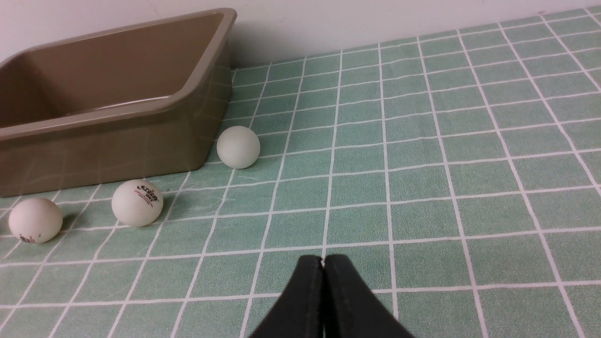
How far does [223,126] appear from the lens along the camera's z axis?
0.47 meters

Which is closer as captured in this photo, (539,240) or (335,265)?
(335,265)

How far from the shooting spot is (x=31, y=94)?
1.779ft

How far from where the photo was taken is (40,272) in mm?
349

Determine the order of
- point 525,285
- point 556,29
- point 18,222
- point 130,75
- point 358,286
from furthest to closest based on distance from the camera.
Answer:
point 130,75 → point 556,29 → point 18,222 → point 525,285 → point 358,286

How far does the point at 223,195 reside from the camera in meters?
0.38

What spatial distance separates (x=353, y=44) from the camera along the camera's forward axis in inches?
21.92

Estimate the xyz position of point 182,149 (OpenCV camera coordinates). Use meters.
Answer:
(-0.116, -0.025, 0.391)

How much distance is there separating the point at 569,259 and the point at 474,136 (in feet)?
0.45

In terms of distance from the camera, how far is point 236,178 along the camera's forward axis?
39.1 centimetres

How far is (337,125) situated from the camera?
1.387 ft

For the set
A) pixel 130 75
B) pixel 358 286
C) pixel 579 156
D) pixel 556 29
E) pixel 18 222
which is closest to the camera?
pixel 358 286

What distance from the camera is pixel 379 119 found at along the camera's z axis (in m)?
0.41

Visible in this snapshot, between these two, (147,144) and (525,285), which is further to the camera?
(147,144)

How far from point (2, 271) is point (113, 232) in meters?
0.10

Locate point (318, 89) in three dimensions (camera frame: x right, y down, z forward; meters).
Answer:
(0.010, -0.100, 0.490)

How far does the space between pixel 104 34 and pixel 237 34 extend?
16.1 centimetres

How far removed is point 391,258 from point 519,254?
0.08m

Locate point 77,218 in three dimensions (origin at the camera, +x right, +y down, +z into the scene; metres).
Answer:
(-0.216, 0.038, 0.399)

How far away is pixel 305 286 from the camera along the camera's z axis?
0.314 ft

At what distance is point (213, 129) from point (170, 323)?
22.0 centimetres

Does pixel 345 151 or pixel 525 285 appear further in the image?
pixel 345 151

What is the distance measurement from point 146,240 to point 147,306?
2.76 inches
